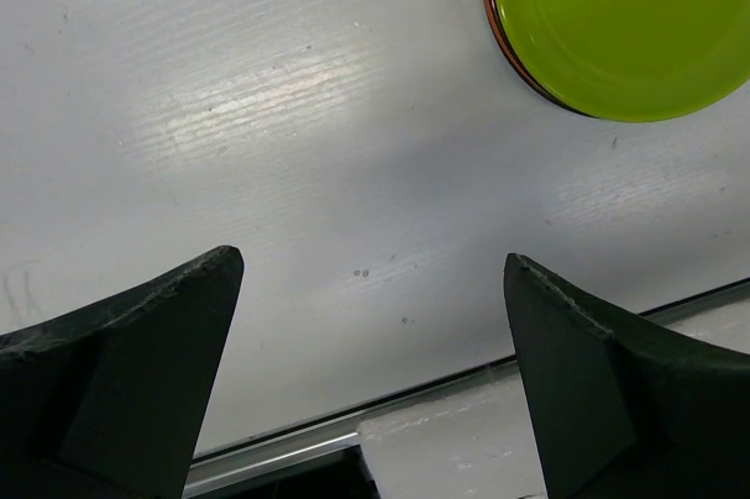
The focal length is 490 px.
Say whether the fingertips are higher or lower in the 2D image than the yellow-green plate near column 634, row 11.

lower

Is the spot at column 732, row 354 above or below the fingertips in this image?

below

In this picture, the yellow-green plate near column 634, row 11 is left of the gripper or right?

right

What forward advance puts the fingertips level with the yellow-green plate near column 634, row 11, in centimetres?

about 14.9 cm

